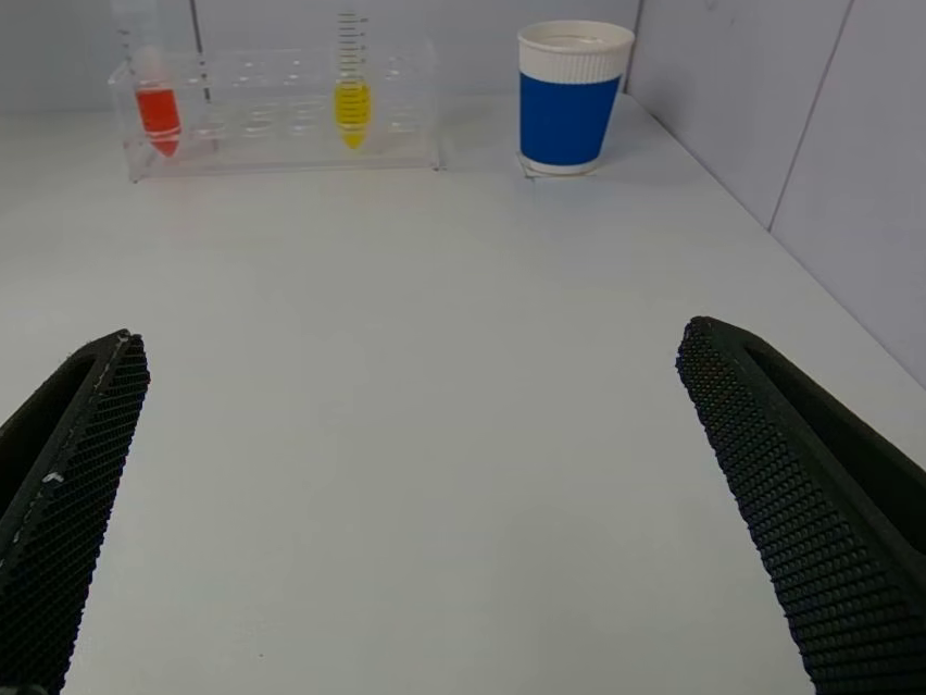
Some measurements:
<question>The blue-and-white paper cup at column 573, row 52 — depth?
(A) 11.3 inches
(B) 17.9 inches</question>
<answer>(B) 17.9 inches</answer>
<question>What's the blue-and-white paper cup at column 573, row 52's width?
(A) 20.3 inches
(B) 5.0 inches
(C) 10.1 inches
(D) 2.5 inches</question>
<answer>(D) 2.5 inches</answer>
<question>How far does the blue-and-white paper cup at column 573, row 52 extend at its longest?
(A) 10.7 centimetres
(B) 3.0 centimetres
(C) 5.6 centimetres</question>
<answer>(A) 10.7 centimetres</answer>
